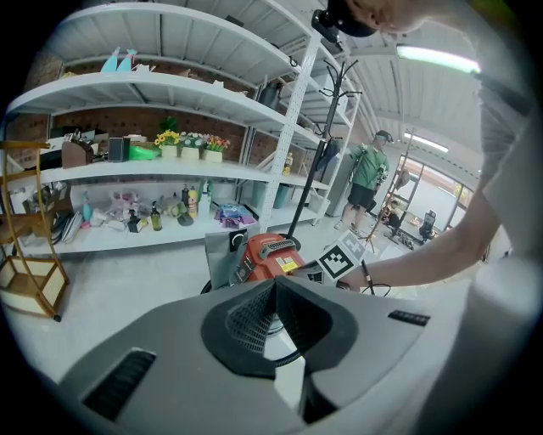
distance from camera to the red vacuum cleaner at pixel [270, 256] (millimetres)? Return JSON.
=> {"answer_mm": 417}
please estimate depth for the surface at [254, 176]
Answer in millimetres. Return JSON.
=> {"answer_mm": 851}
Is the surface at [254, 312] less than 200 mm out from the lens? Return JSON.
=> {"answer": true}
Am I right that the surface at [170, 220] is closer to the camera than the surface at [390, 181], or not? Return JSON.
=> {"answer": true}
